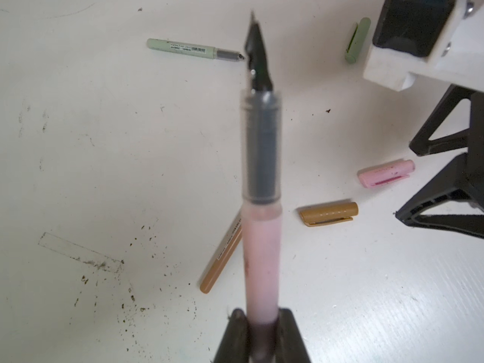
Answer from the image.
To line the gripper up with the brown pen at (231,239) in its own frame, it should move 3 centimetres to the left and 7 centimetres down.
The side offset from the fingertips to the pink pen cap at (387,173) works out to 13 centimetres to the right.
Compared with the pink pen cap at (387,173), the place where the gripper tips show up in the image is lower.
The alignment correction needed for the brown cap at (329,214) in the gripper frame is 7 centimetres to the right and 5 centimetres down.
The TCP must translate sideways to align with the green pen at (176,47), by 10 centimetres to the left.
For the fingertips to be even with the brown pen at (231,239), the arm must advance 13 centimetres.
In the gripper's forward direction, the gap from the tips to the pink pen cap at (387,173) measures 18 centimetres.
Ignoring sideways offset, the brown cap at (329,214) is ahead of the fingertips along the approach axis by 14 centimetres.
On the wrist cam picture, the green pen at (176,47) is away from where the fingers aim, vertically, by 8 centimetres up.
